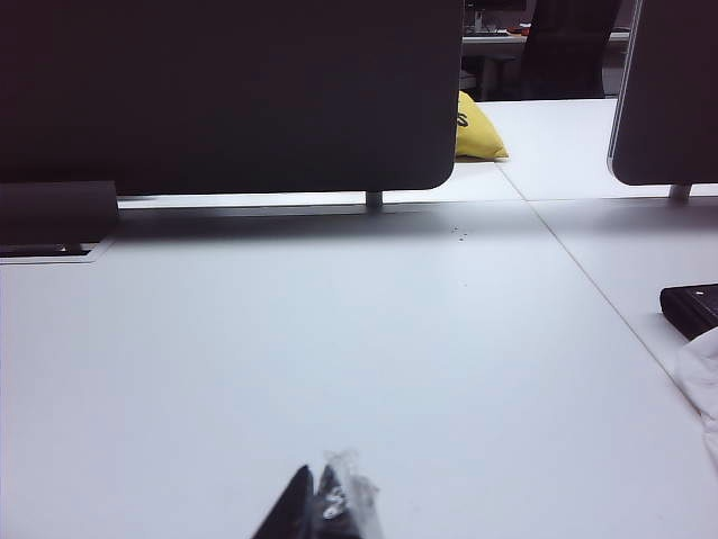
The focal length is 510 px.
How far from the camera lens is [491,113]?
47.00 inches

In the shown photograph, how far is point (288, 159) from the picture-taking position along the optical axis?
24.36 inches

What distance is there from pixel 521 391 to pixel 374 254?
0.237 m

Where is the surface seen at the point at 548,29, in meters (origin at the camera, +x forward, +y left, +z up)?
(2.005, -0.743, 0.939)

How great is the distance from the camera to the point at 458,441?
1.012 ft

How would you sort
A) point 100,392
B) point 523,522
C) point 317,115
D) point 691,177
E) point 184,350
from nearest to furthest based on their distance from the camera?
point 523,522 → point 100,392 → point 184,350 → point 317,115 → point 691,177

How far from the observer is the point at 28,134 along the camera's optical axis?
1.973 feet

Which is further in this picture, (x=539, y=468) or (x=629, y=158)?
(x=629, y=158)

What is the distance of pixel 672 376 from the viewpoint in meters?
0.357

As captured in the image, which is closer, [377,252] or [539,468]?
[539,468]

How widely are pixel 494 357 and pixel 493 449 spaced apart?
9.2cm

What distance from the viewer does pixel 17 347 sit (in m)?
0.409

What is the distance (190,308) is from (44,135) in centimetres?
32.4

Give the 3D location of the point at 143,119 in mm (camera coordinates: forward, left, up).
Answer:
(594, 248, 172)

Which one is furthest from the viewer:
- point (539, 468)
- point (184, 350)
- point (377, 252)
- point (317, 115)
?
point (317, 115)

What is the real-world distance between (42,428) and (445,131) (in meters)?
0.489

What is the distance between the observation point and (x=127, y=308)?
458mm

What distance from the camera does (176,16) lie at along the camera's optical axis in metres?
0.545

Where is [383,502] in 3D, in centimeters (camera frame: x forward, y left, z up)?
(27.3, -1.3, -12.4)

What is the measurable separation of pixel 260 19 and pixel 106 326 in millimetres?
350

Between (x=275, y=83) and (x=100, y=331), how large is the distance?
1.056 feet

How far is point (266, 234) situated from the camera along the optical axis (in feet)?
1.964

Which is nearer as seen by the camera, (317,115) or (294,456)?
(294,456)
